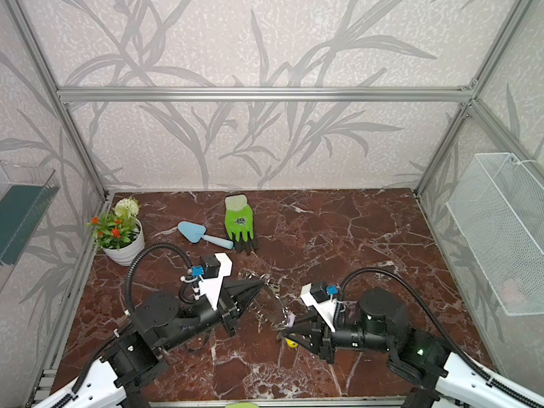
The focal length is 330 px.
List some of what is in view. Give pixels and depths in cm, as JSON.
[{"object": "green work glove", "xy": [239, 217], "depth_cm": 113.8}]
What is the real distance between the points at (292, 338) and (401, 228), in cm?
66.9
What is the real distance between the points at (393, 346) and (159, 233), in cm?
78.9
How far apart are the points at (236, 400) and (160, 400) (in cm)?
18.2
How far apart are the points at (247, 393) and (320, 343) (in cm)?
29.6
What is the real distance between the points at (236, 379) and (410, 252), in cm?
66.4
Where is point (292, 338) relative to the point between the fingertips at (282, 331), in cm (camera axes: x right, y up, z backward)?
1.8, -1.0, 1.7
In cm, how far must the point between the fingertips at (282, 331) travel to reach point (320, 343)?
8.2
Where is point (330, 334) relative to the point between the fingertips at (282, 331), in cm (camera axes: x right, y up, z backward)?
7.8, 1.9, 7.4
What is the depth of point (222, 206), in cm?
118.8
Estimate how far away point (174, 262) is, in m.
1.041
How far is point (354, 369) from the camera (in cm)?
83.7
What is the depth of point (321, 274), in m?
1.015
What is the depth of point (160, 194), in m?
1.232
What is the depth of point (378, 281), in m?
0.996
